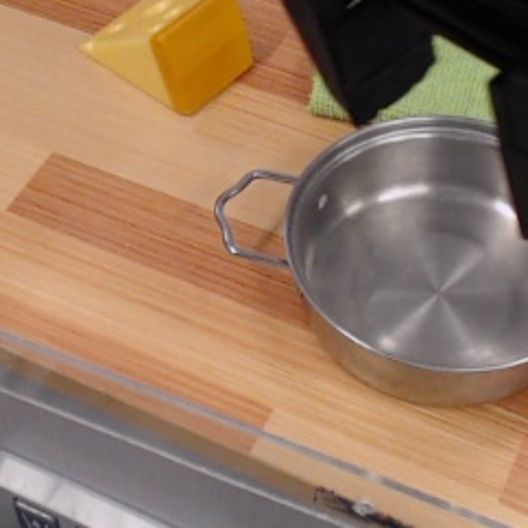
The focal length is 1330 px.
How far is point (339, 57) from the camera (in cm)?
28.6
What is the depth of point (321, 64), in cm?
29.3
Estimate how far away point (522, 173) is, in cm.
24.8
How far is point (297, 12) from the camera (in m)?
0.282
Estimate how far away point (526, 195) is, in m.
0.254
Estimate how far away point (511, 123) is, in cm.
23.8
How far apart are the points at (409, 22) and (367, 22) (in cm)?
1.4
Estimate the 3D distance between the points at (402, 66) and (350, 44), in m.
0.021
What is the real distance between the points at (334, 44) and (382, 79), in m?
0.021
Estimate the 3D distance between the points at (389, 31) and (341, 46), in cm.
1.4
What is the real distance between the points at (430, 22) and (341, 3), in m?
0.026
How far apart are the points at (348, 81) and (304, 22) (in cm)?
1.8
